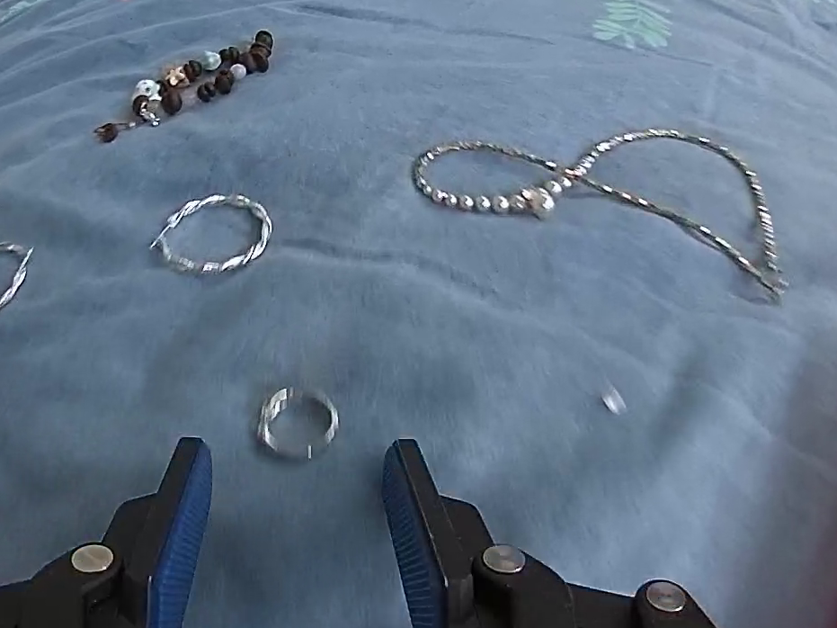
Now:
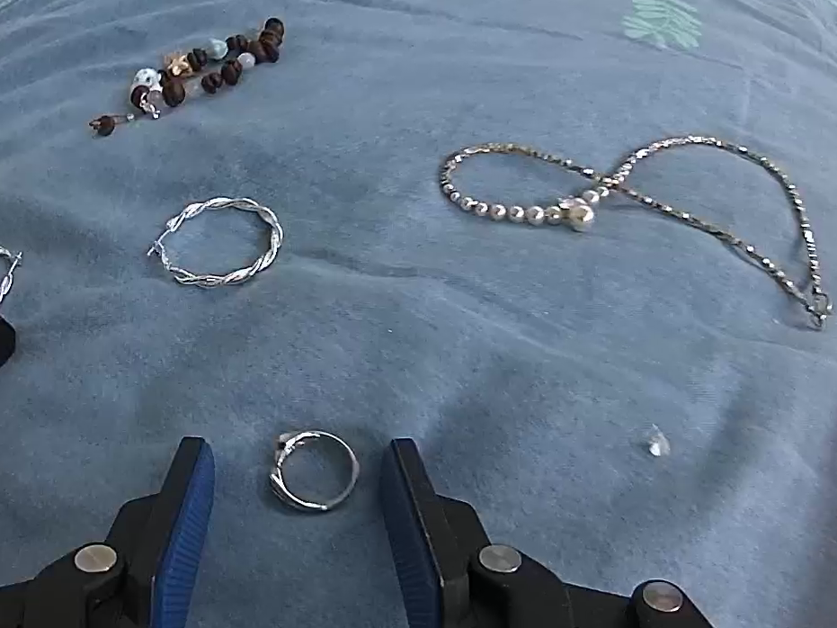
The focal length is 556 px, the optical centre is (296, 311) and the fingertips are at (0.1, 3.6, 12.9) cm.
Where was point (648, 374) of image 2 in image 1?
[604, 341]
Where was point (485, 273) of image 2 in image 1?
[452, 256]
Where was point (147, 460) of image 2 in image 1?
[153, 431]
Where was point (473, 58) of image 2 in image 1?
[447, 63]
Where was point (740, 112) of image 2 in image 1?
[704, 106]
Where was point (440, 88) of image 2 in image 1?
[416, 92]
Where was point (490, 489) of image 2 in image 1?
[462, 435]
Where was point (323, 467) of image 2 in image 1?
[306, 421]
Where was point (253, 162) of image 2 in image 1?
[246, 162]
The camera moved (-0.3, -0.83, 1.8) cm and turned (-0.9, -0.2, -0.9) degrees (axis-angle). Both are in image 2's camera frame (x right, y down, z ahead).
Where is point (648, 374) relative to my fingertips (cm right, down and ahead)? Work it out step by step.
Same point in image 1: (604, 341)
Lens distortion: too large to triangulate
Estimated depth ~ 11.8 cm
Right of the camera ~ 8.8 cm
Down from the camera ~ 1.6 cm
From the fingertips = (right, down, depth) - fingertips = (8.8, 1.6, 11.8) - (0.1, 3.6, 12.9) = (8.7, -2.0, -1.1) cm
Between the fingers? no
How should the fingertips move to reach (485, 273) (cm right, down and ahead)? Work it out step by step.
Same point in image 1: (452, 256)
Lens distortion: small
Corrected for the turn = (452, 256) rotated by (0.9, 0.2, 0.9) degrees = (455, 250)
Shift in x = 455 - 485 = -30 px
Pixels from centre = 455 - 296 = 159 px
Depth = (focal length * move right - pixels from centre * move ahead) / shift = (556 * (-0.3) - 159 * 1.8) / (-30) = (-166.8 - 286.2) / (-30) = -453 / (-30) = 15.1 cm
Right of the camera ~ 5.3 cm
Down from the camera ~ -1.1 cm
From the fingertips = (right, down, depth) - fingertips = (5.3, -1.1, 15.1) - (0.1, 3.6, 12.9) = (5.2, -4.7, 2.2) cm
Between the fingers? no
